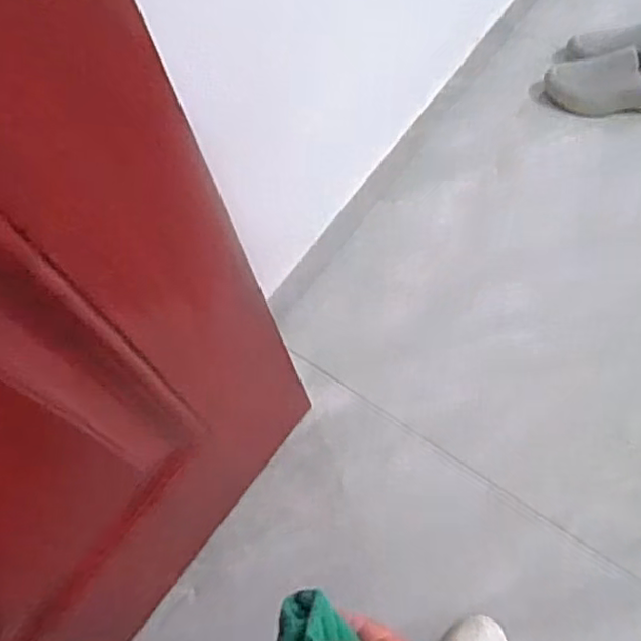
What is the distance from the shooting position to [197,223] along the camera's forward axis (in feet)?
1.605

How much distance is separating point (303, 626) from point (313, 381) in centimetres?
51.9

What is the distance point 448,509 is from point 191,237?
558mm

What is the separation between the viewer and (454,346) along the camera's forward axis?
3.166 ft

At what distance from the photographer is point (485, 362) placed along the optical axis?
954mm

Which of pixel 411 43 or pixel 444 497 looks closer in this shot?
pixel 444 497

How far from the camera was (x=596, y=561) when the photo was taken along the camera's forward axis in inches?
32.49

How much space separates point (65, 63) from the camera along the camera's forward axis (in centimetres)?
32.1

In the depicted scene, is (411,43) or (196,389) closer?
(196,389)

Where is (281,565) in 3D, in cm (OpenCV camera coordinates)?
(-4.5, 30.8, 89.2)

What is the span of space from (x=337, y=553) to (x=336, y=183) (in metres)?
0.596

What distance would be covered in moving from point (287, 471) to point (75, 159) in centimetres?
62.8

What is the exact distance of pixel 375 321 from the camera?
990mm

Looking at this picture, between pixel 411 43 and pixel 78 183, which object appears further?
pixel 411 43

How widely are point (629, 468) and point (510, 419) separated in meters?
0.165

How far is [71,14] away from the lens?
12.11 inches

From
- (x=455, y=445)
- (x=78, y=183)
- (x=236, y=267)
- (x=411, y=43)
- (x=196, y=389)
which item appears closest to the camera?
(x=78, y=183)

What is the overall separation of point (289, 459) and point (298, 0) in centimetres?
72.0

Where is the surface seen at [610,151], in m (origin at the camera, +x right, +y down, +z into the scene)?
(0.501, -0.294, 1.059)

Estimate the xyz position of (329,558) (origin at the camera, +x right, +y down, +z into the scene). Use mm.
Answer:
(17, 301, 893)

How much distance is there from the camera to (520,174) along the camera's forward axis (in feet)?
3.503

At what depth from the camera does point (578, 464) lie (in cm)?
88.4

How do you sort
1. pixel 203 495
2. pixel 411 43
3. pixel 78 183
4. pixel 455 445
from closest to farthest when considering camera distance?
1. pixel 78 183
2. pixel 203 495
3. pixel 455 445
4. pixel 411 43
